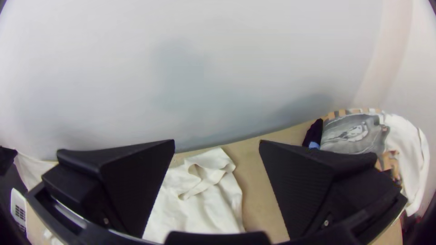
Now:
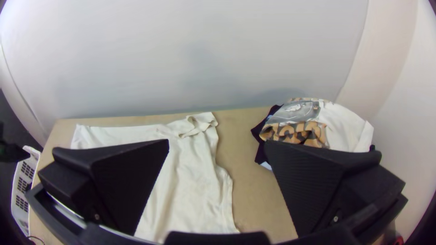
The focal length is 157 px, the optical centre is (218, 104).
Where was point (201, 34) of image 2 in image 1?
[192, 25]
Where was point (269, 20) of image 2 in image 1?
out of view
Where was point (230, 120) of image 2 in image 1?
[252, 157]
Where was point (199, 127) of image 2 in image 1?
[208, 178]
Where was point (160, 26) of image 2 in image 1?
[119, 20]
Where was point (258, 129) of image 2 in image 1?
hidden
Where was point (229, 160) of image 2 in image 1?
[265, 222]
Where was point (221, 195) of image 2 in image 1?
out of view
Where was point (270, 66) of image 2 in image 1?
[297, 69]
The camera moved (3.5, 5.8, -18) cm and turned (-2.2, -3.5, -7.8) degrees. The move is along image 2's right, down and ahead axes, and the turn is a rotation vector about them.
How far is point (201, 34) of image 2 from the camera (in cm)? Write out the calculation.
Match in image 1: (192, 25)
Lens distortion: too large to triangulate
Depth ≈ 38.7 cm
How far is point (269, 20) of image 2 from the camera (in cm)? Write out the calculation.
Match in image 1: out of view, so can't triangulate
Depth ≈ 37.4 cm
